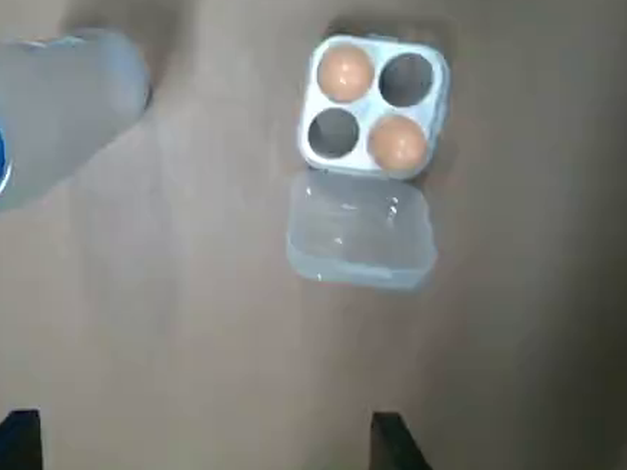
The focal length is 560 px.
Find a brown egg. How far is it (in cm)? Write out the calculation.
Location: (346, 69)
Edge pixels: (345, 43), (345, 101)
Apparent size = 101 − 43 = 58 px
True size ≈ 4.1 cm
Depth = focal length × true size / apparent size = 560 × 4.1 / 58 = 39.6 cm
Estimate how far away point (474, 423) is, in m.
0.564
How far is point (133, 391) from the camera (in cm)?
58.6
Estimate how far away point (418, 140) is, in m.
0.415
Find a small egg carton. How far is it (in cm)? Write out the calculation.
Location: (411, 81)
Edge pixels: (306, 95), (444, 117)
Apparent size = √((444 − 306)² + (117 − 95)²) = 140 px
True size ≈ 10.5 cm
Depth = focal length × true size / apparent size = 560 × 10.5 / 140 = 42.0 cm
